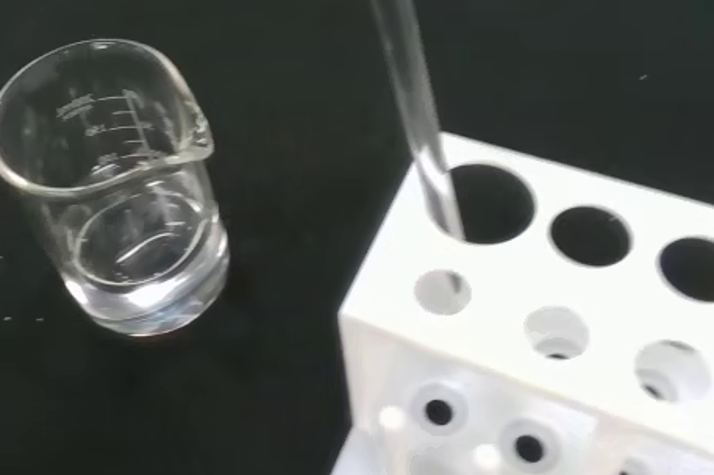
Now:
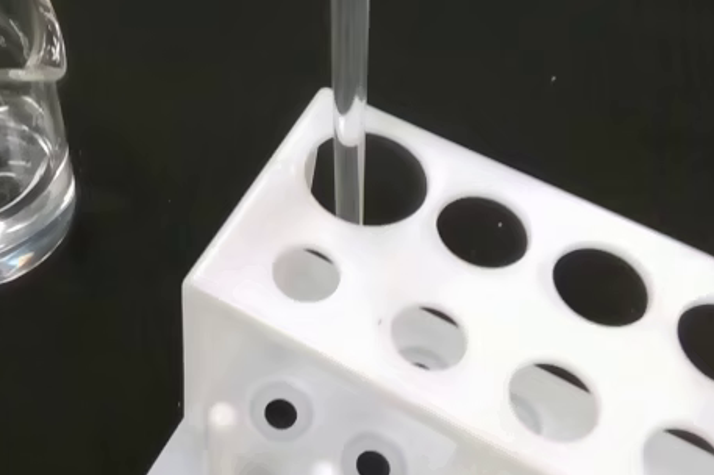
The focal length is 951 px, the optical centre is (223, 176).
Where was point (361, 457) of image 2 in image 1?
[518, 441]
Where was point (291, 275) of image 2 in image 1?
[429, 294]
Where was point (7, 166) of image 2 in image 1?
[165, 227]
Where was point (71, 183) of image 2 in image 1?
[223, 236]
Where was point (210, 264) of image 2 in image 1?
[357, 294]
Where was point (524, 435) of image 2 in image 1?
[651, 404]
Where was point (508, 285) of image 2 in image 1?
[621, 277]
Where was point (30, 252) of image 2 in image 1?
[198, 298]
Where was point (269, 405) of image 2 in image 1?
[427, 406]
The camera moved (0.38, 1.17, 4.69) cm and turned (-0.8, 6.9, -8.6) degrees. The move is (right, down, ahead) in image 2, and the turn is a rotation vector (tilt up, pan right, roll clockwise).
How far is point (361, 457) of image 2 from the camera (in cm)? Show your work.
Same point in image 1: (518, 441)
Lens distortion: small
Corrected for the turn = (518, 441) rotated by (0.8, -6.9, 8.6) degrees = (356, 451)
Parallax in y = 451 − 457 = -6 px, too small to triangulate
Depth by eye ≈ 28.1 cm
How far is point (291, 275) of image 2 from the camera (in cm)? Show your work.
Same point in image 1: (429, 294)
Lens distortion: small
Corrected for the turn = (429, 294) rotated by (0.8, -6.9, 8.6) degrees = (293, 299)
Parallax in y = 299 − 275 = 24 px
Pixels from centre = 299 − 176 = 123 px
Depth = (focal length × move down − pixels from centre × move ahead) / parallax = (951 × 1.17 − 123 × 4.69) / 24 = (1112.67 − 576.87) / 24 = 535.8 / 24 = 22.3 cm
